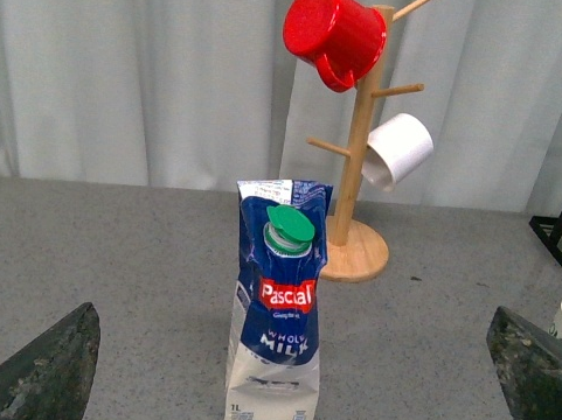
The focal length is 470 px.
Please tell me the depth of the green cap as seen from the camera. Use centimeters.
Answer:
28.6 cm
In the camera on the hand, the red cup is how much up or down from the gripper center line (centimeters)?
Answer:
up: 1.9 cm
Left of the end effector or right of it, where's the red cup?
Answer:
right
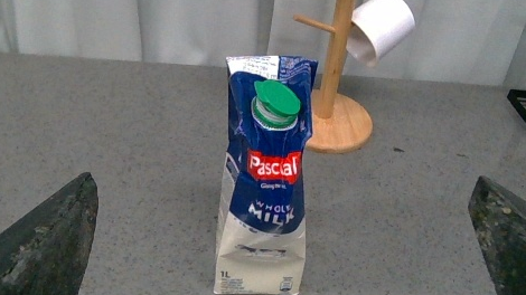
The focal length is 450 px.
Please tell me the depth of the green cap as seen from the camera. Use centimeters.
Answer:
28.7 cm
